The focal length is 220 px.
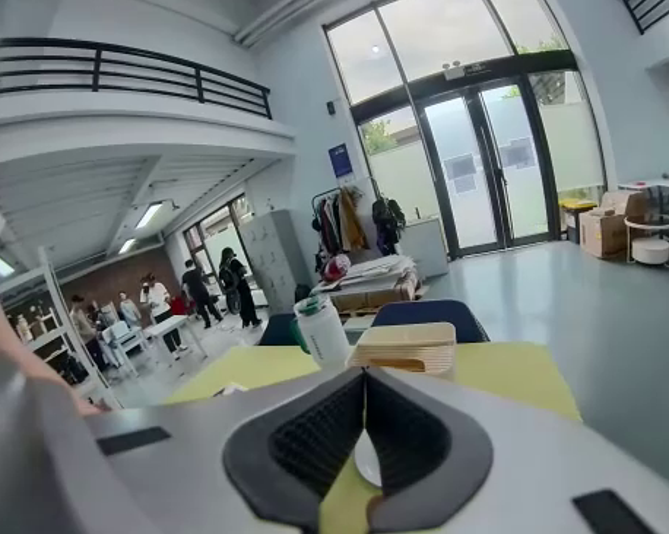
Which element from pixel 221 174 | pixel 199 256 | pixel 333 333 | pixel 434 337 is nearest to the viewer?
pixel 434 337

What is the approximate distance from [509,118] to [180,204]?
638.4 centimetres

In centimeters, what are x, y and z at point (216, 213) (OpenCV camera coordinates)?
(-290.1, -128.3, 515.7)

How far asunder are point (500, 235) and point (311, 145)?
10.453 feet

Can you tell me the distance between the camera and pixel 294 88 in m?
3.058

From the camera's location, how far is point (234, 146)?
8.156 ft

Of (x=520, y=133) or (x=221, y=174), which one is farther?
(x=221, y=174)

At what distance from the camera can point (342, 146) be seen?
3.053m

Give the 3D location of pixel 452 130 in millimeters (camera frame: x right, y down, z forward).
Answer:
(1592, -1932, 2520)

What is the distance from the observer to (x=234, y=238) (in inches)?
201.24

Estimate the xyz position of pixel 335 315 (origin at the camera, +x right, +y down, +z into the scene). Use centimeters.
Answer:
(0.0, 11.3, 50.8)

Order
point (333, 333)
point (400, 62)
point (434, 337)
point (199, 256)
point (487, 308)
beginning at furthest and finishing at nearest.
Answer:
1. point (199, 256)
2. point (400, 62)
3. point (487, 308)
4. point (333, 333)
5. point (434, 337)

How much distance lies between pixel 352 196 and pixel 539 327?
2.563m

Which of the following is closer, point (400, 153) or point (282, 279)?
point (400, 153)

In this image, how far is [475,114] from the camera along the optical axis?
2287 mm

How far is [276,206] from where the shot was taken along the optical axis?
3.936 metres

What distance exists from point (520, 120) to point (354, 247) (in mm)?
2959

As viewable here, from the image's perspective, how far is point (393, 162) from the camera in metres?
3.063

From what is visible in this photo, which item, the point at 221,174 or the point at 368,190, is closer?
the point at 368,190

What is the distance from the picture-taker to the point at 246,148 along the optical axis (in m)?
2.646

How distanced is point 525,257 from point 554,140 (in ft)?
5.691

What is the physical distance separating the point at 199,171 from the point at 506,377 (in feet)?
14.325

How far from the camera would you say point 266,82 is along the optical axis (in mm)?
3208
